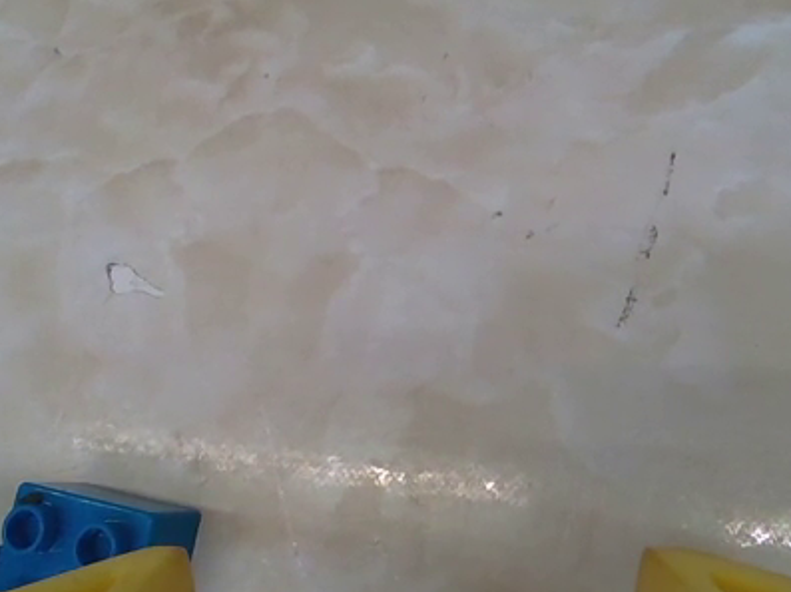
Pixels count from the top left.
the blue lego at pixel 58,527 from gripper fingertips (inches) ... 3.6
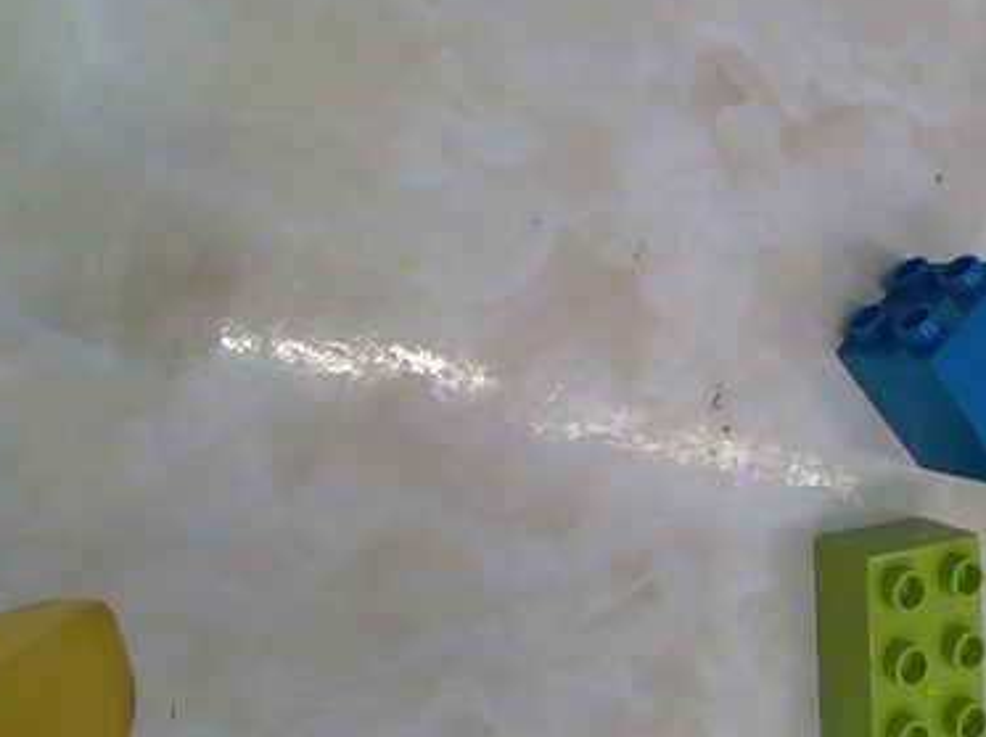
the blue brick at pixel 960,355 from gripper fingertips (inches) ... 5.4
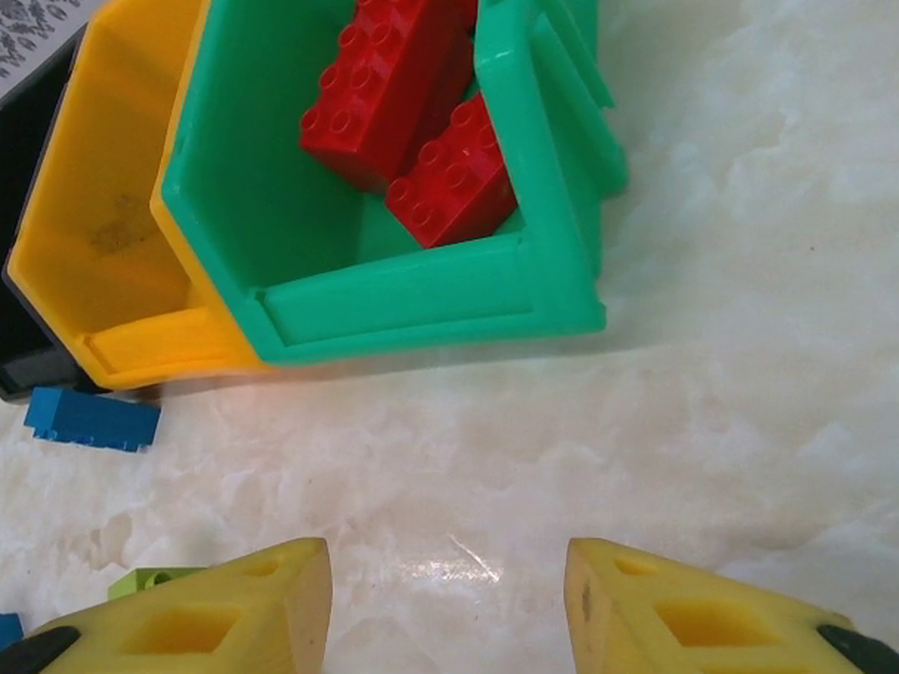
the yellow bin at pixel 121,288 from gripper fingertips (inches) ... 9.7
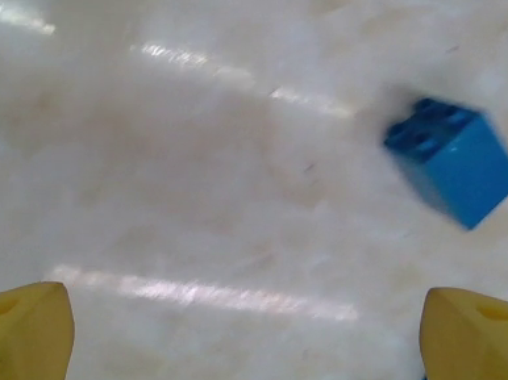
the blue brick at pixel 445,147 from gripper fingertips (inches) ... 5.0
